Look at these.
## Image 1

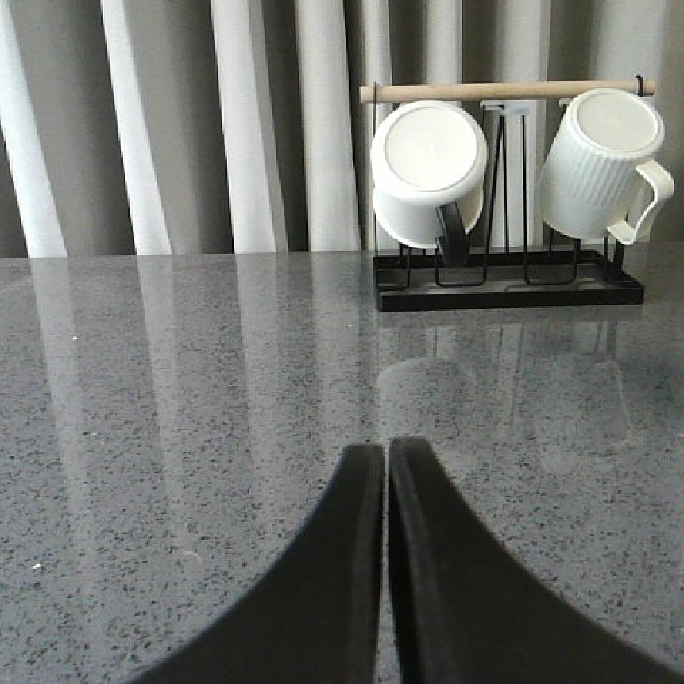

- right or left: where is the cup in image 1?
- Right
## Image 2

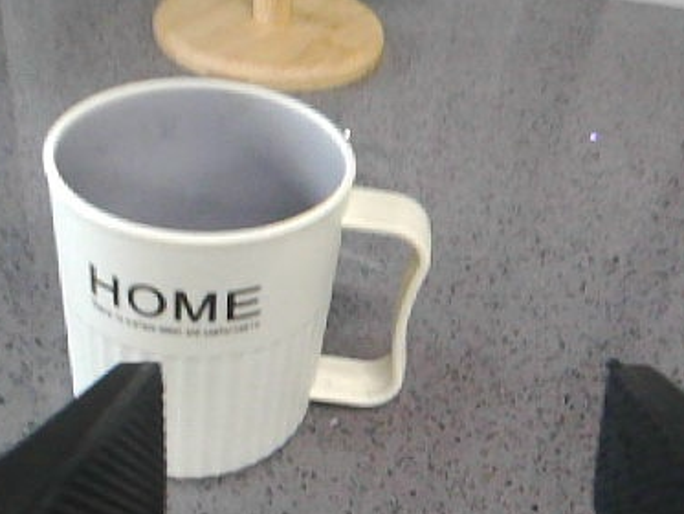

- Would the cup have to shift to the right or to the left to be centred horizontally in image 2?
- Right
